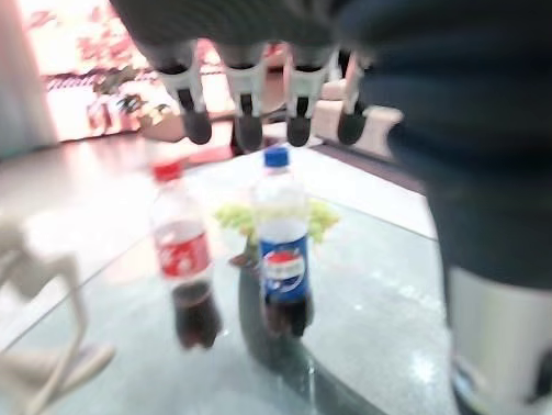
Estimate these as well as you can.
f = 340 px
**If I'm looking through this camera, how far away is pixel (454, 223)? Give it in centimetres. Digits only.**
6.5

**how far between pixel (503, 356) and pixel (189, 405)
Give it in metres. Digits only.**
0.340

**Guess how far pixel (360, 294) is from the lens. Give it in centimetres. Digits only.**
48.7

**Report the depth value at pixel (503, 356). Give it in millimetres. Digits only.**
82

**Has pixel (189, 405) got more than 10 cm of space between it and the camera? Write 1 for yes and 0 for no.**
1

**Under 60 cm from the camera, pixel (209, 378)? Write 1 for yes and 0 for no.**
1

